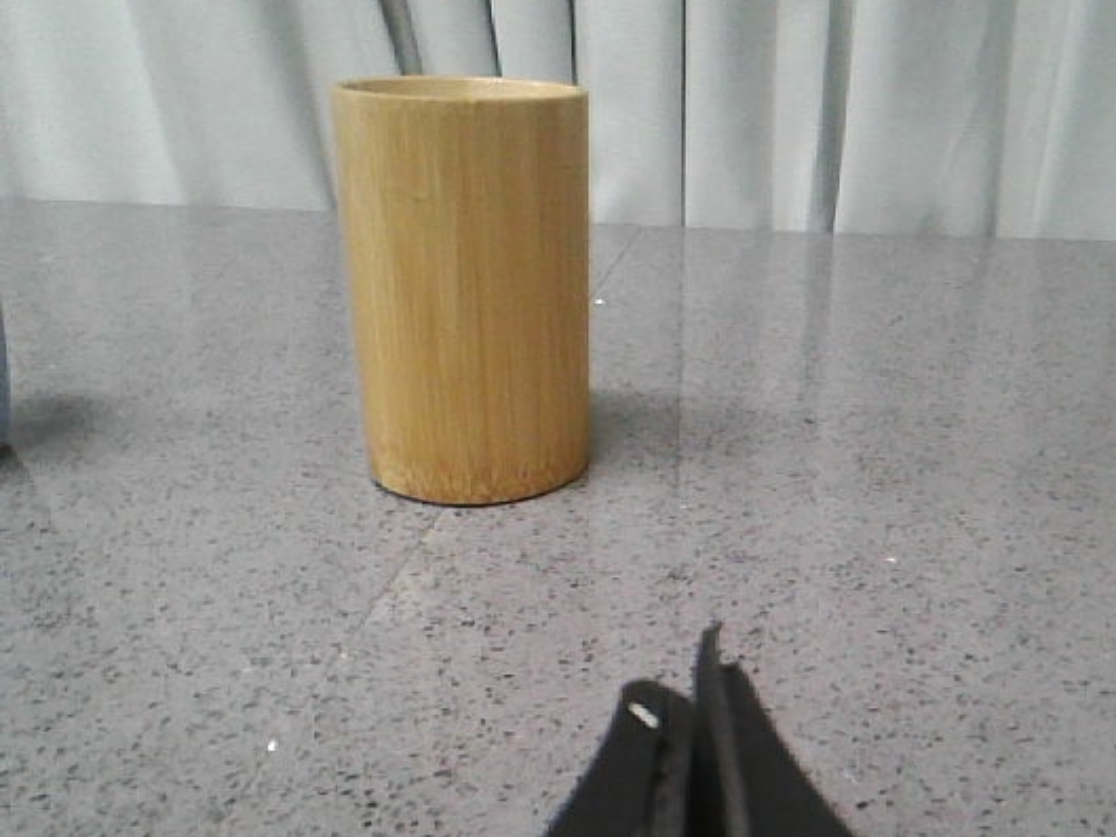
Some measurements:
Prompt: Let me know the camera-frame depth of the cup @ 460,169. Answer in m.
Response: I'd say 0.305 metres.

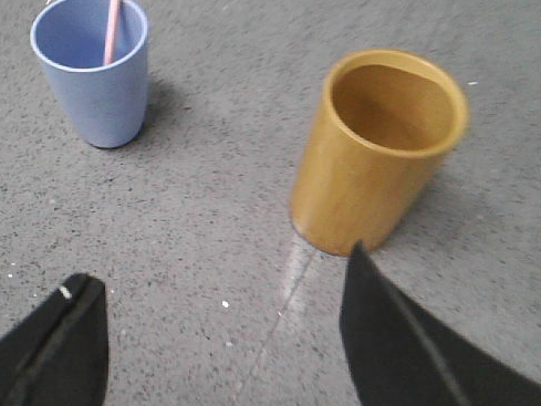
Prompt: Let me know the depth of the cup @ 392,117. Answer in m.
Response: I'd say 0.364 metres.

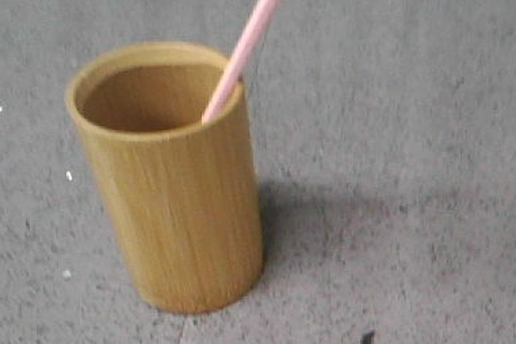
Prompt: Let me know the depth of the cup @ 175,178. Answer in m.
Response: I'd say 0.305 metres.

